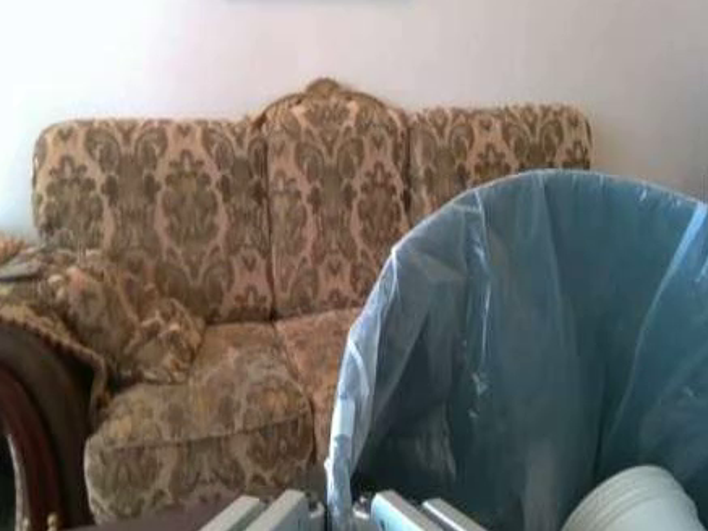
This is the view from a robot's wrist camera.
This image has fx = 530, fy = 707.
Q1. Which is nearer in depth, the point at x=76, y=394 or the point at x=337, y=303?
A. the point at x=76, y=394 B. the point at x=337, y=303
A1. A

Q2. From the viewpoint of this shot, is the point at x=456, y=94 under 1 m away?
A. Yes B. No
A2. B

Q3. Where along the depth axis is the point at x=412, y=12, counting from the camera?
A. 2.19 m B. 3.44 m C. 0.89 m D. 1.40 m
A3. A

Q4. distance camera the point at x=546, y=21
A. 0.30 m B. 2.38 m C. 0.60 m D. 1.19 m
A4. B

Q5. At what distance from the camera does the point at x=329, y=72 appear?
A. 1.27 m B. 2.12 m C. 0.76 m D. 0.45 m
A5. B

